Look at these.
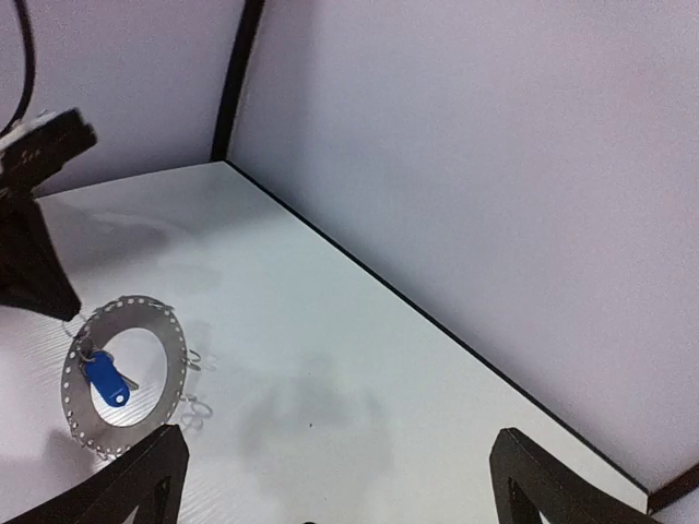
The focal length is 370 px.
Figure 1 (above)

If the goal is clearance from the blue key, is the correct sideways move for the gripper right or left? right
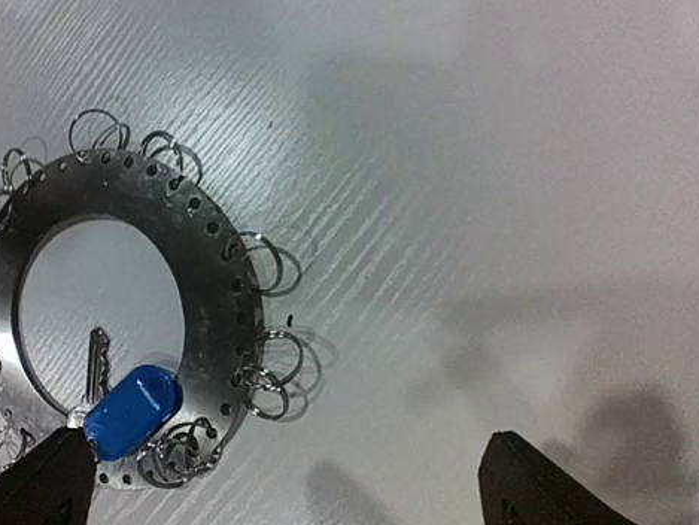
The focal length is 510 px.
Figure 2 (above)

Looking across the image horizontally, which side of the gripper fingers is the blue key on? left
